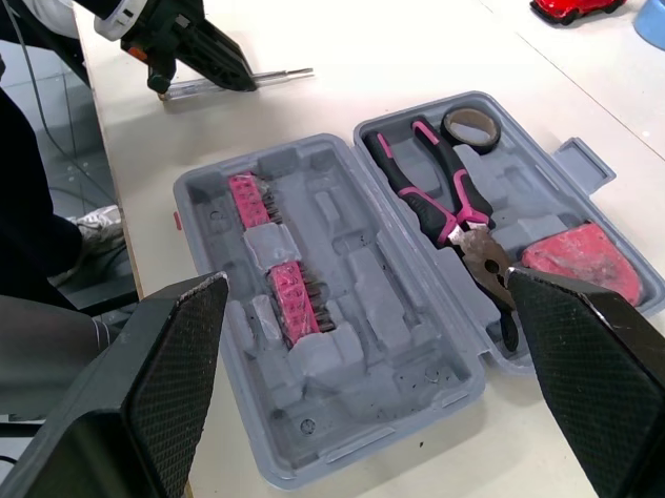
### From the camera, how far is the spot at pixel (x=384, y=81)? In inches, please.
about 14.1 in

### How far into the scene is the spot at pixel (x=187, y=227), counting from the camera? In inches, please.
about 10.0 in

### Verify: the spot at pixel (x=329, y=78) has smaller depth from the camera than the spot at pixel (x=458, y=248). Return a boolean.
false

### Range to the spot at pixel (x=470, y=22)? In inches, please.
about 16.5 in

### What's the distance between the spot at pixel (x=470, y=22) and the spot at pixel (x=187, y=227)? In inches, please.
about 14.1 in

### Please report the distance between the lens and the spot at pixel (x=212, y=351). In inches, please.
about 3.5 in

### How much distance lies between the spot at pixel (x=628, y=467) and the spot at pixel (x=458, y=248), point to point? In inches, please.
about 7.8 in

